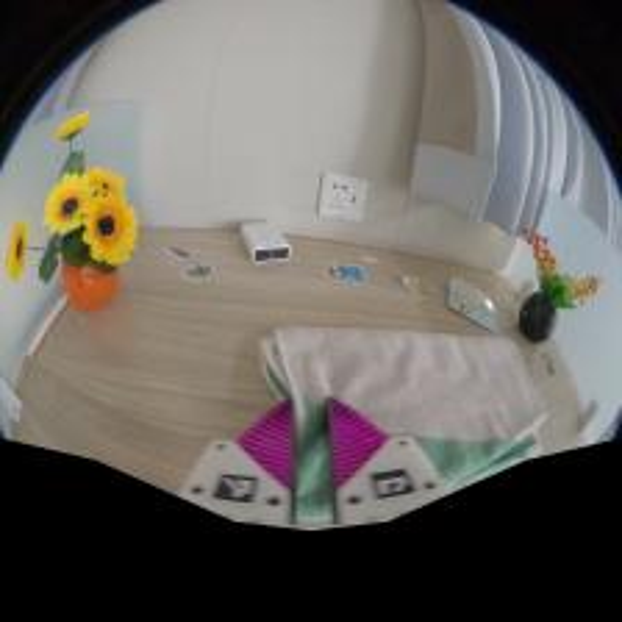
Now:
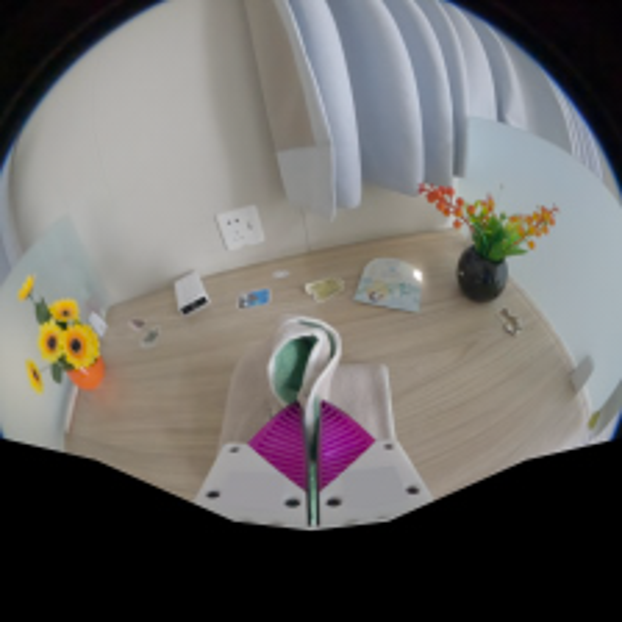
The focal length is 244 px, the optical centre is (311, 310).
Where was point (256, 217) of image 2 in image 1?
[364, 194]
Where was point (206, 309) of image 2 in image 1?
[285, 264]
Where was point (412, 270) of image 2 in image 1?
[484, 299]
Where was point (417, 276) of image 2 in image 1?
[489, 305]
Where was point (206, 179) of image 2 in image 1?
[334, 133]
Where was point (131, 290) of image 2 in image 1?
[178, 217]
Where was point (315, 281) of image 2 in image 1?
[409, 277]
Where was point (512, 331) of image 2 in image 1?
[552, 370]
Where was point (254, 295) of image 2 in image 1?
[345, 269]
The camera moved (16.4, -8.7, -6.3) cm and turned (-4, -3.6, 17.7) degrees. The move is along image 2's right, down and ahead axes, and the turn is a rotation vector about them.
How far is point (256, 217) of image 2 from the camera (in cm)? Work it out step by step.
Same point in image 1: (364, 194)
Lens distortion: too large to triangulate
Estimated depth: about 46.8 cm
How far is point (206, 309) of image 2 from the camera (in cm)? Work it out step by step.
Same point in image 1: (285, 264)
Lens distortion: too large to triangulate
Estimated depth: about 45.0 cm
